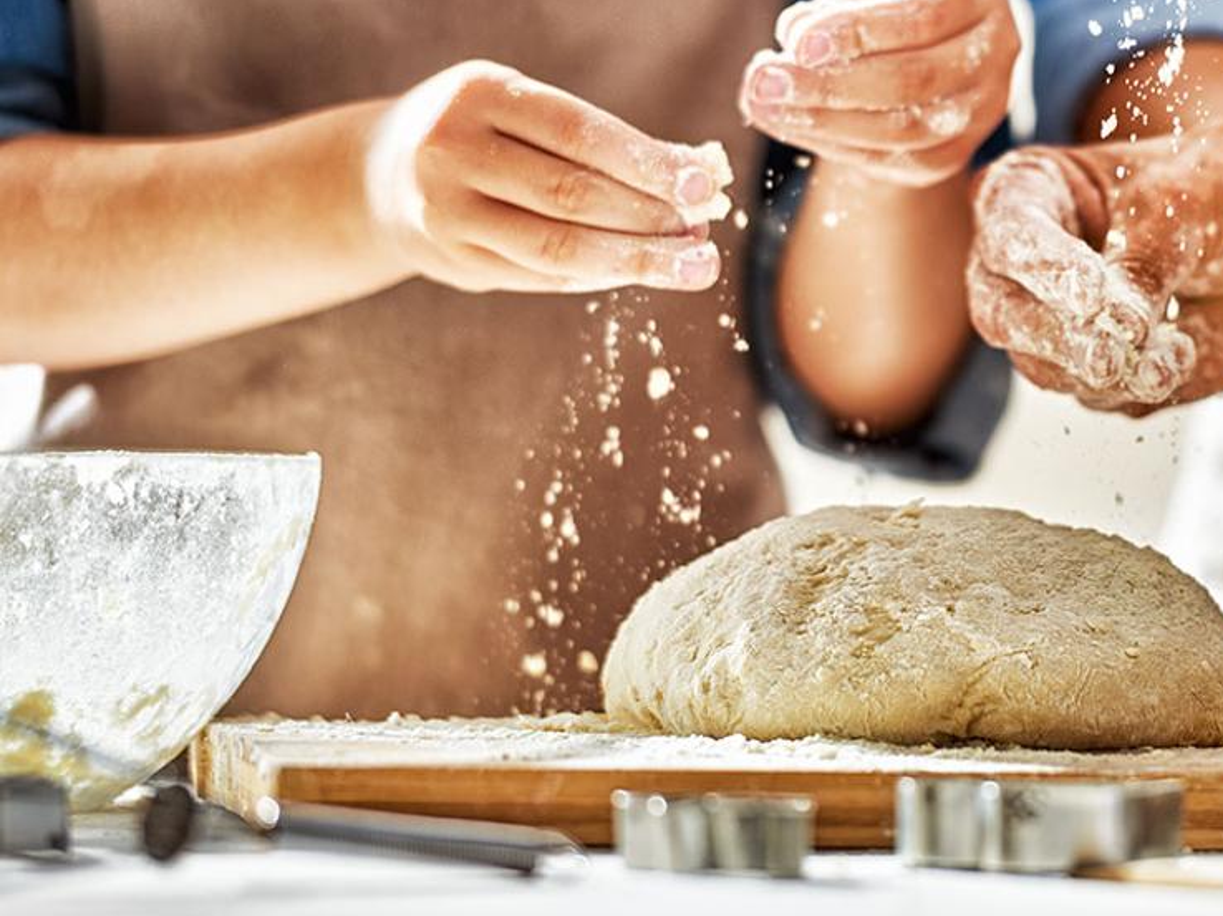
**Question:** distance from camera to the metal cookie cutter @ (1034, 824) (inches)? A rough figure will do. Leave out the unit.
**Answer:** 36

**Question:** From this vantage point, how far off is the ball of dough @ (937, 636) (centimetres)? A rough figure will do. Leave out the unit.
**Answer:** 110

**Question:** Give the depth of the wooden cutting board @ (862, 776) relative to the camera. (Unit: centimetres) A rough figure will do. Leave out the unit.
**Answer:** 101

